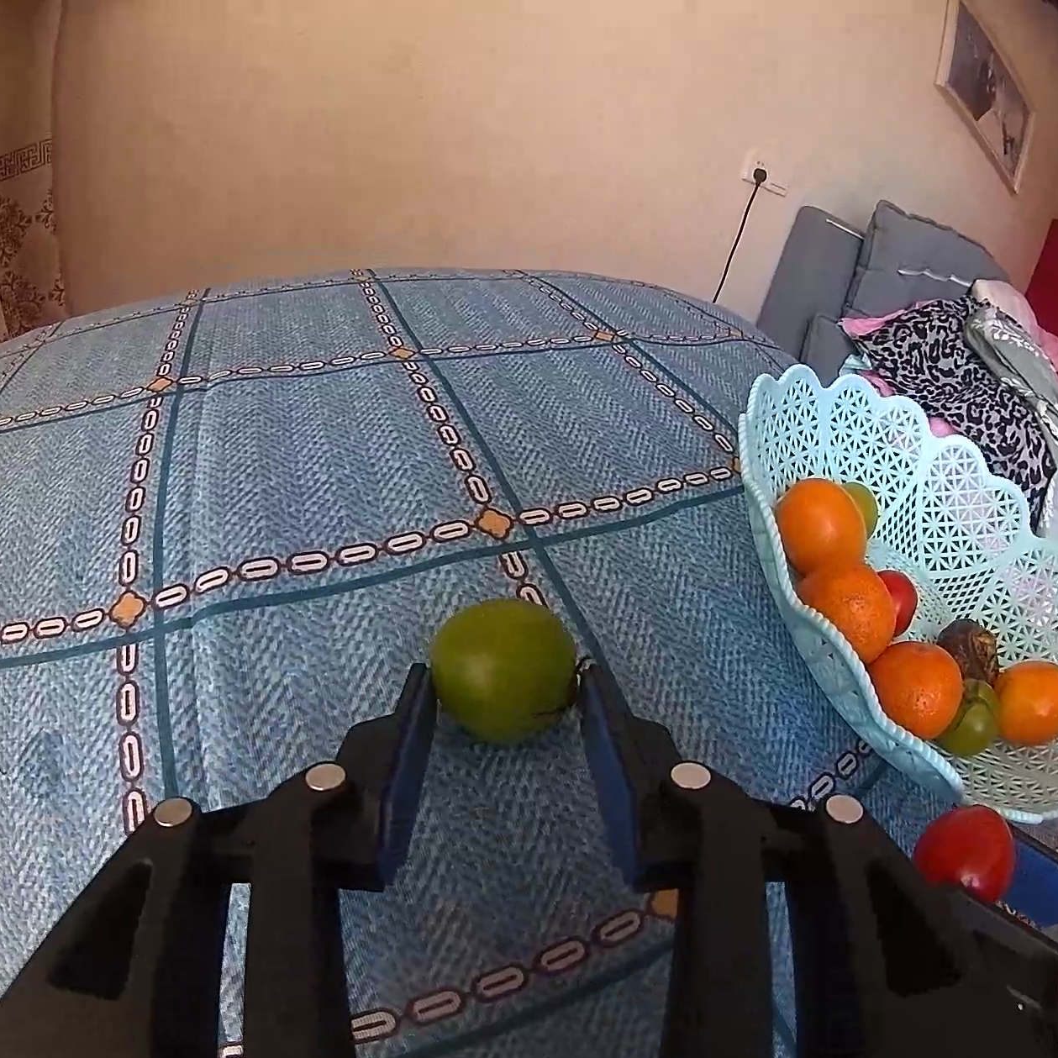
- Across, is the large green fruit @ (502,661) bigger than 0.6 in?
- yes
- Which one is closer up, the blue patterned bedspread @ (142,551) or the large green fruit @ (502,661)?
- Going with the large green fruit.
